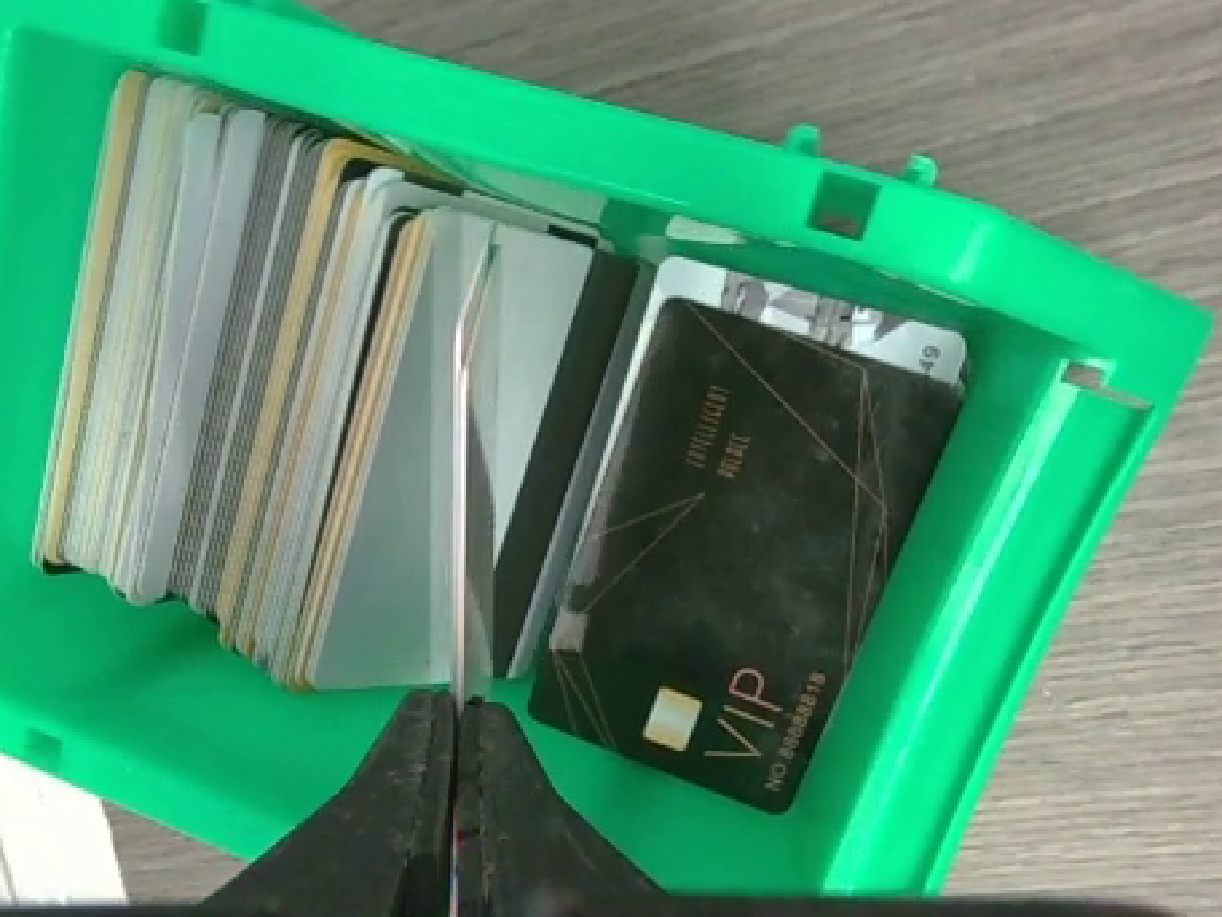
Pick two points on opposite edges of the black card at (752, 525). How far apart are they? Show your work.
Physical size ≈ 8.3 cm
Opposite edges: (670, 769), (813, 345)
Size in pixels = sqrt((813 - 670)^2 + (769 - 345)^2) = 447 px
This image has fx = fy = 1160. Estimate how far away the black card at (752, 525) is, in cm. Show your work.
Depth = focal length * physical size / size in pixels = 1160 * 8.3 / 447 = 21.5 cm
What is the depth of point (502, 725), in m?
0.131
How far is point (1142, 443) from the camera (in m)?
0.165
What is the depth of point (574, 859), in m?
0.090
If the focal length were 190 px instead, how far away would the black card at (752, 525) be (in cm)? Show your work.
Depth = focal length * physical size / size in pixels = 190 * 8.3 / 447 = 3.5 cm
